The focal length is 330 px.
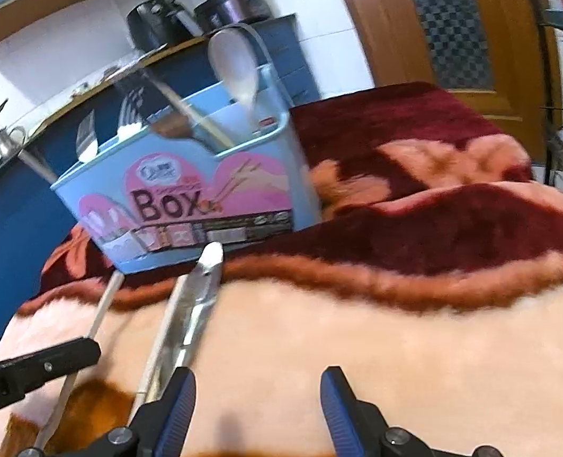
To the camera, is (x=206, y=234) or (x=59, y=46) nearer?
(x=206, y=234)

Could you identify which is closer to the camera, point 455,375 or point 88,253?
point 455,375

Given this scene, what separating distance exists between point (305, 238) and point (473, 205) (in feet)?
0.359

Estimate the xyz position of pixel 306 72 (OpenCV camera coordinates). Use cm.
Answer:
(12.9, -75.6, 143.8)

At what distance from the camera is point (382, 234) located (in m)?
0.183

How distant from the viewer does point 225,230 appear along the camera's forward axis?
0.224 meters

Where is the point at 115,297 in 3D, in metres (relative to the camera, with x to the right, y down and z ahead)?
(-0.135, 0.052, 0.236)

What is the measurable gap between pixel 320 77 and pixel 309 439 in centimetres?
162.1

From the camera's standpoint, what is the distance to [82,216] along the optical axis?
0.231 meters

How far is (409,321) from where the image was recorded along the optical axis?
134 millimetres

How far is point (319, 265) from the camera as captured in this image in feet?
0.600

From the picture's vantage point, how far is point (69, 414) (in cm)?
15.1

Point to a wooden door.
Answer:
(429, 3)

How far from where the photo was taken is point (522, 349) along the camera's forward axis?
10.1cm

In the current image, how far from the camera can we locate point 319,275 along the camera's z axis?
176 mm

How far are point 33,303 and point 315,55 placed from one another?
151.9cm

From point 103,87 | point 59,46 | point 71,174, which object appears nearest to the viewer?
point 71,174

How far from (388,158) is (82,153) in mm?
268
